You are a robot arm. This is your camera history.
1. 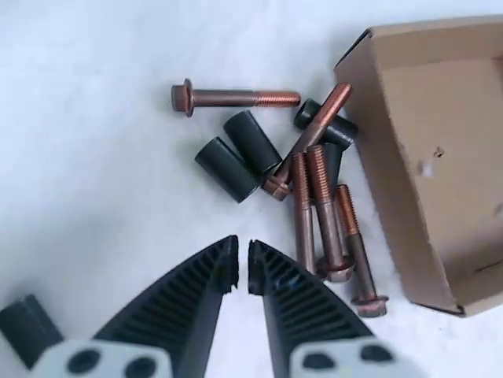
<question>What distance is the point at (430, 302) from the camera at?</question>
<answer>19.2 cm</answer>
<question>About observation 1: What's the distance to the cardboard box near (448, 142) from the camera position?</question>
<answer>24.1 cm</answer>
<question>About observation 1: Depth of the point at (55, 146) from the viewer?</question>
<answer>18.4 cm</answer>
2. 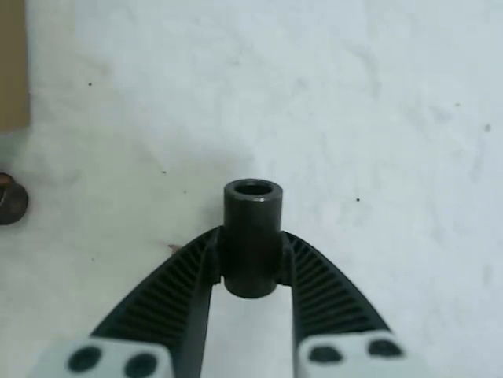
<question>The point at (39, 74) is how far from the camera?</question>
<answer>12.6 cm</answer>
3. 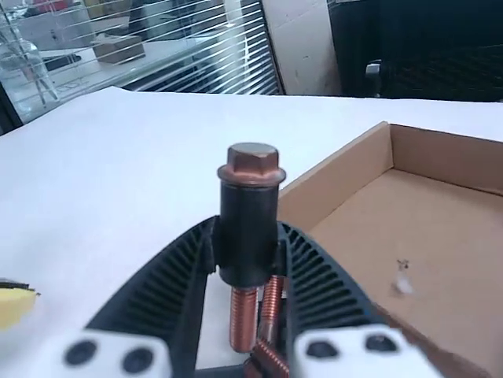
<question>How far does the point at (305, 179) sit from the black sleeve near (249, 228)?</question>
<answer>12.2 cm</answer>
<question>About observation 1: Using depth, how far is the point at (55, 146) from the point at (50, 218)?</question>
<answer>3.8 cm</answer>
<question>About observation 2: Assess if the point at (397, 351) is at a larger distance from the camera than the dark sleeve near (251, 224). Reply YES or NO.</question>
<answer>NO</answer>
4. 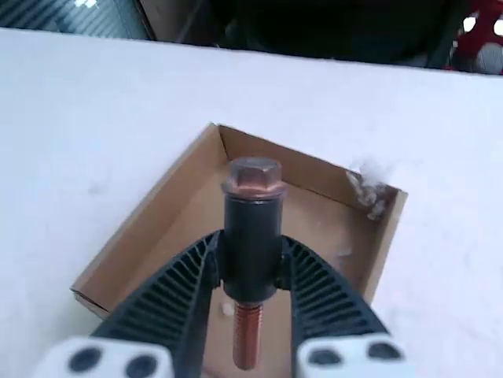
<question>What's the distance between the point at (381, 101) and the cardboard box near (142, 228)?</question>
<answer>23.8 cm</answer>
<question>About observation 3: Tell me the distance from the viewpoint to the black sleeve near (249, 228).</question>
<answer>11.3 cm</answer>
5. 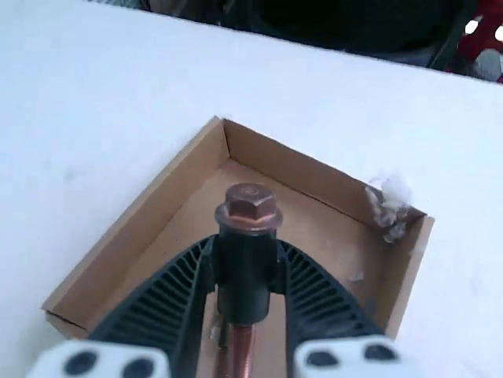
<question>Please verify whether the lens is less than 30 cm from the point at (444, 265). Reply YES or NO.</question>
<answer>YES</answer>
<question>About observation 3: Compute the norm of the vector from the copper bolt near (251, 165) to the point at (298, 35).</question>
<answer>117.7 cm</answer>
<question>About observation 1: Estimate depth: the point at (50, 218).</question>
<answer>17.6 cm</answer>
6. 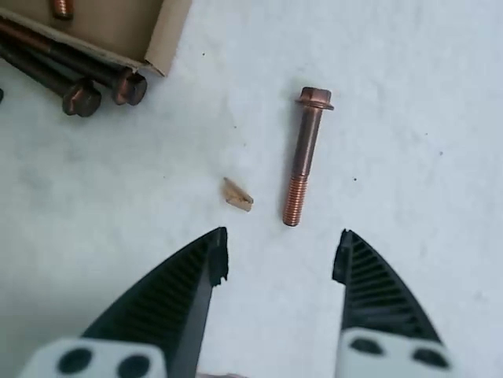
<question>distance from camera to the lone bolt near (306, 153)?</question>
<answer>18.8 cm</answer>
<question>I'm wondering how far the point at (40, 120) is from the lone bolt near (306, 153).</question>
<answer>14.3 cm</answer>
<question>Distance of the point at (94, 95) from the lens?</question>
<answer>17.8 cm</answer>
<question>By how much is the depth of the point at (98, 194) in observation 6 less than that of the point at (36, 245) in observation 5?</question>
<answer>3.9 cm</answer>
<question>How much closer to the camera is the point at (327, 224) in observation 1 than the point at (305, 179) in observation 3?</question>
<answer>3.5 cm</answer>
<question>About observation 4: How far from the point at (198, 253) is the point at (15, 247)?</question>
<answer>21.6 cm</answer>
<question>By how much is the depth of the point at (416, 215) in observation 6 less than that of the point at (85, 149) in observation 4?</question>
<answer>10.0 cm</answer>
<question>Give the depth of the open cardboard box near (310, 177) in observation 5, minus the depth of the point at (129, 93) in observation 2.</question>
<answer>10.9 cm</answer>
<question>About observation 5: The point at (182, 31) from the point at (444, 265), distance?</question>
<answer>31.8 cm</answer>
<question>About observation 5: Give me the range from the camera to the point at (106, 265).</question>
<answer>19.9 cm</answer>
